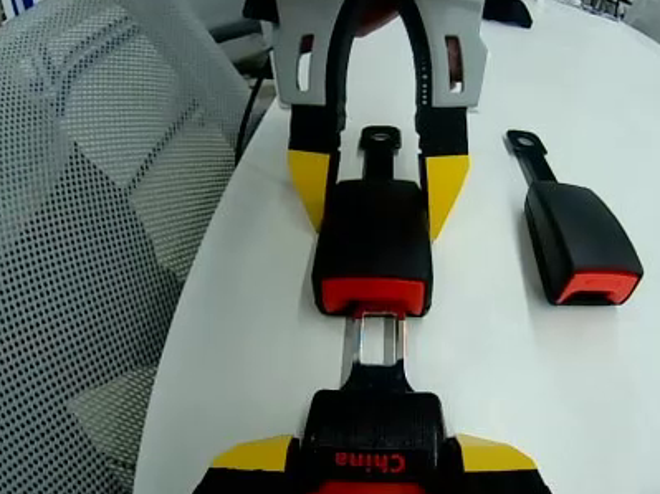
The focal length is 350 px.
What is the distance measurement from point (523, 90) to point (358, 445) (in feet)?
1.249

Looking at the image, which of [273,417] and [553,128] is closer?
[273,417]

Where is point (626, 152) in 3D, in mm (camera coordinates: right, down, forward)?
(278, -103, 238)

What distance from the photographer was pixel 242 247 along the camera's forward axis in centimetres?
19.9

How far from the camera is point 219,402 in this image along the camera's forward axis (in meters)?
0.139

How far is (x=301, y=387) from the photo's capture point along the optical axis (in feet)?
0.461

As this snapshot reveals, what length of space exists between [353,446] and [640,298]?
18.7 cm

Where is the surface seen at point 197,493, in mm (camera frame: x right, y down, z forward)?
(-34, 59, 66)

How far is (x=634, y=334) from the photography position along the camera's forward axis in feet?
0.433

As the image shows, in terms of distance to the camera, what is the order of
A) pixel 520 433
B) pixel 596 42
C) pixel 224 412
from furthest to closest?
pixel 596 42 → pixel 224 412 → pixel 520 433

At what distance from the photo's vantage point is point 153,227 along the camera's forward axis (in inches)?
9.43

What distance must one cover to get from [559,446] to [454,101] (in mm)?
162

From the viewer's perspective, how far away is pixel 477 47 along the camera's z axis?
0.431 feet

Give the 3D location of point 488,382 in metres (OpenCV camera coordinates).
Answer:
(0.068, 0.057, 0.131)

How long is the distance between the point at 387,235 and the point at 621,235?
127 millimetres

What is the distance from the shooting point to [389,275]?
13.8cm

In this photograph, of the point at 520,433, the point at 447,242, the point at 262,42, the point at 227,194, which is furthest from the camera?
the point at 262,42

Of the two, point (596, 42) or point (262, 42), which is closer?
point (596, 42)

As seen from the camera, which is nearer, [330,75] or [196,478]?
[196,478]

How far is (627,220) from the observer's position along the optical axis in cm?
18.5

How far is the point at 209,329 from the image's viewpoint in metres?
0.164

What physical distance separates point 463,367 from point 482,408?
2.1cm

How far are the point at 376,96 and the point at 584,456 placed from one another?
1.049 feet
